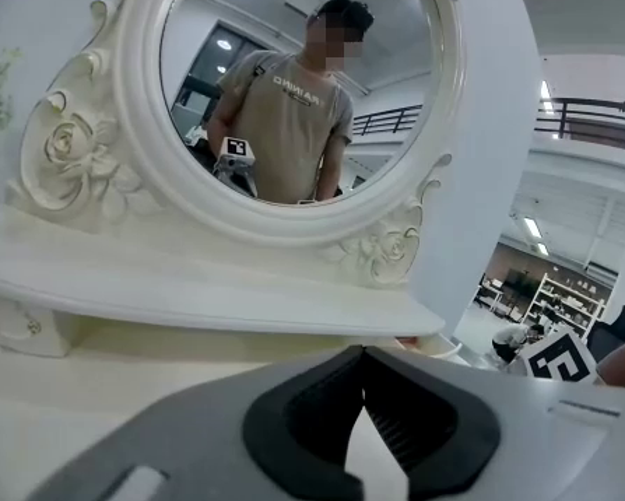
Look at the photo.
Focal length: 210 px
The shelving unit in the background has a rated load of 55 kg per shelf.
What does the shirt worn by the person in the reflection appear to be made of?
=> It appears to be made of fabric.
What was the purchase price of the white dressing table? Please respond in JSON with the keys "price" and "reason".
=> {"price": null, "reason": "The purchase price cannot be determined from the photo."}
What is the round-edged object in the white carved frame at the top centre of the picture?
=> It is a mirror.
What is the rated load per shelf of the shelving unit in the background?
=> 55 kg per shelf.
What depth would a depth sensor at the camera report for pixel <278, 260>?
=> approximately 0.326 meters
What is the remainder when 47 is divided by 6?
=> The remainder is 5.
